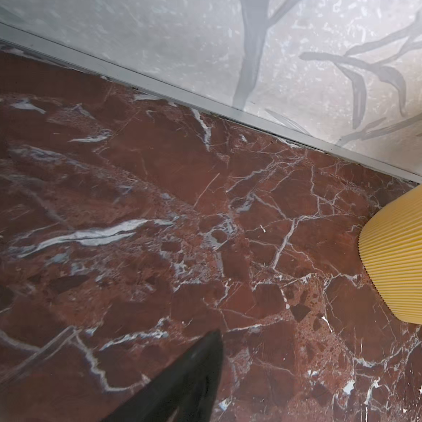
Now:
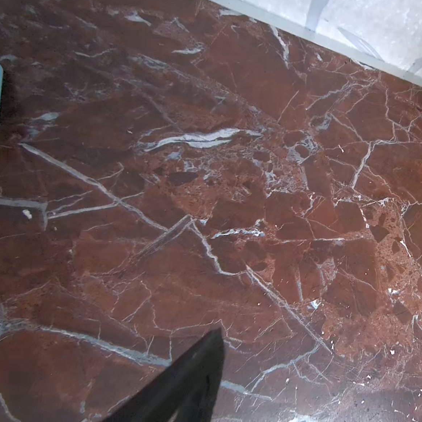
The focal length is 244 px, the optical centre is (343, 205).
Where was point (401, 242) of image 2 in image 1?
[323, 318]
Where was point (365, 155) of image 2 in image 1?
[288, 233]
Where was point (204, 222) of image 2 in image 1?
[91, 332]
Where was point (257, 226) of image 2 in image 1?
[159, 326]
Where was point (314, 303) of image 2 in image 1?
[223, 404]
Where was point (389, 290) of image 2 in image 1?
[309, 372]
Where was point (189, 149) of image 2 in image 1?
[81, 248]
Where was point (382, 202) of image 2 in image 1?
[304, 279]
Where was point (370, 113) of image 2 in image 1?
[295, 190]
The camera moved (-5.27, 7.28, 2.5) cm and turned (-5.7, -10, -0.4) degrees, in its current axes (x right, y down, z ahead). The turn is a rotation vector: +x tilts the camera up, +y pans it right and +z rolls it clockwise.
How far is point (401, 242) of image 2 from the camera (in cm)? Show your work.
In image 1: (323, 318)
Lens distortion: small, but non-square pixels can throw off triangulation
Depth ≈ 36.5 cm
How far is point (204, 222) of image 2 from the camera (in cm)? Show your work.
In image 1: (91, 332)
Lens distortion: small, but non-square pixels can throw off triangulation
Depth ≈ 27.0 cm
